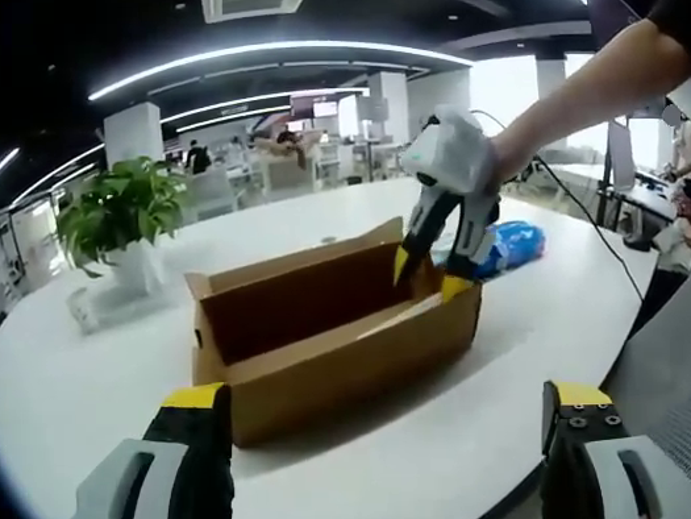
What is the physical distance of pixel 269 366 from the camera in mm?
312

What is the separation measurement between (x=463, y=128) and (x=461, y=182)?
0.05m

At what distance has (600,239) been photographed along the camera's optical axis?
0.50m

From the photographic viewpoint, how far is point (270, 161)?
7.247 ft

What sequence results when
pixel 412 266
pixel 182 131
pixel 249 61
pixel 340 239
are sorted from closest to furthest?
pixel 412 266
pixel 340 239
pixel 249 61
pixel 182 131

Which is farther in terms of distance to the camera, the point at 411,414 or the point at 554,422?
the point at 411,414

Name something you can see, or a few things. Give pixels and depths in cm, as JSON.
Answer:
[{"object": "table", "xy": [475, 435], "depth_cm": 19.4}]

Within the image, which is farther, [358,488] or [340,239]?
[340,239]

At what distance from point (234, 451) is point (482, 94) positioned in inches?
251.56

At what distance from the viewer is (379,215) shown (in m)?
0.79

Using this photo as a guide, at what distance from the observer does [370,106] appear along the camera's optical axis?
3.75 metres

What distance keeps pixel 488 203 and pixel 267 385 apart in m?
0.26

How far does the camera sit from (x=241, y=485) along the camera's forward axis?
0.17 metres

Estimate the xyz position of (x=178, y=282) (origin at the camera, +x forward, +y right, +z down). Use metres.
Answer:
(0.558, -0.389, 0.050)

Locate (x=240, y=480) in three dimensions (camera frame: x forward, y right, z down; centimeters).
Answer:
(17.9, -10.3, 19.5)

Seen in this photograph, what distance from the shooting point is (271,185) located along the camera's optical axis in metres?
2.33

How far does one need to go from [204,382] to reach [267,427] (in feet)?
0.23

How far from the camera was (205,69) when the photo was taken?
3.72 meters
